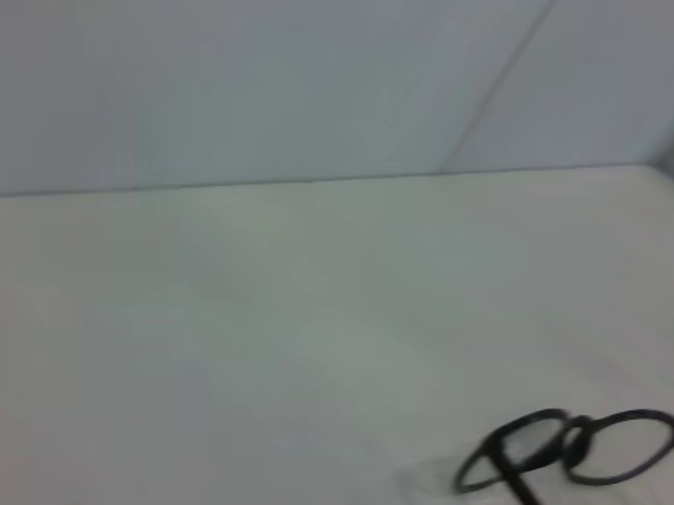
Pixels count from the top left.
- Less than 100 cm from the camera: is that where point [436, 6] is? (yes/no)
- Yes
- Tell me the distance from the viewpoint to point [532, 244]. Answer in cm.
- It's 67.7 cm away.
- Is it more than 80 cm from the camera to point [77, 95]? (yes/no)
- No
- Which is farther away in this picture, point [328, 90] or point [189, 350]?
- Point [328, 90] is more distant.
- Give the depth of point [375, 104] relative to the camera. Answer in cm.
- About 56.1 cm from the camera.
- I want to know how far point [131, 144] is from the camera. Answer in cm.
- Around 45.5 cm.
